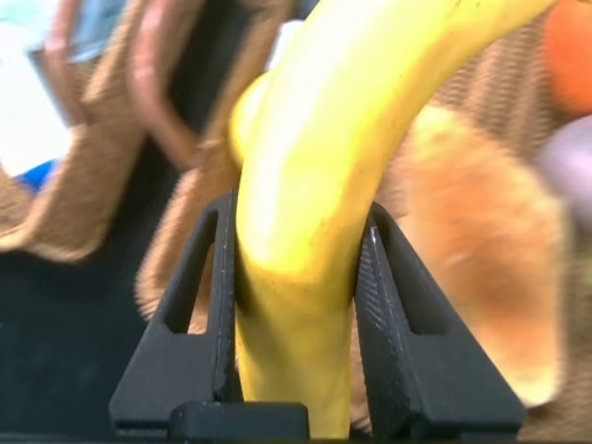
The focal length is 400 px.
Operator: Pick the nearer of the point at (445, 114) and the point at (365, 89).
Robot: point at (365, 89)
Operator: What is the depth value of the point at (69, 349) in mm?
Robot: 282
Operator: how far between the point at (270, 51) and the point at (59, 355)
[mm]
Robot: 263
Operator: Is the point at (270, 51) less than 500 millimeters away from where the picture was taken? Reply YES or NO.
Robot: YES.
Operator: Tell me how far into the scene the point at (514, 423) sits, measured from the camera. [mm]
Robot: 71
